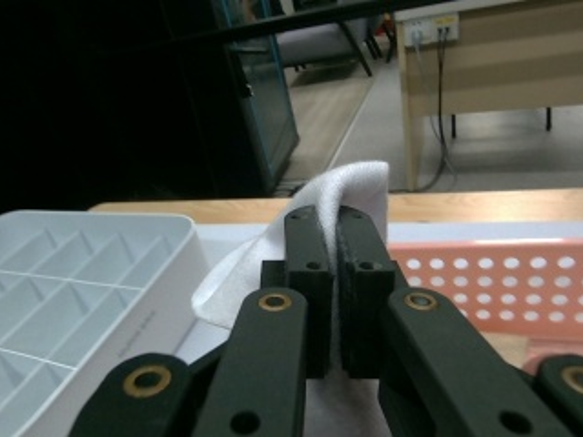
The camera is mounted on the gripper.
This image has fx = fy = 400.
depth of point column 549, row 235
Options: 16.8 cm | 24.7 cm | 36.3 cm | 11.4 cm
36.3 cm
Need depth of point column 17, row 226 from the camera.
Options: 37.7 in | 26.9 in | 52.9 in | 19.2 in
19.2 in
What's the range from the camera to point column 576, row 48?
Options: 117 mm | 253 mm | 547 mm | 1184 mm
1184 mm
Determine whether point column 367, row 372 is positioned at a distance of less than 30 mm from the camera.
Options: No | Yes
No
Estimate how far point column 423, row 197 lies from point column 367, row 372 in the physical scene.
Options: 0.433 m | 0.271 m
0.433 m
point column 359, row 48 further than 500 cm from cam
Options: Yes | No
No
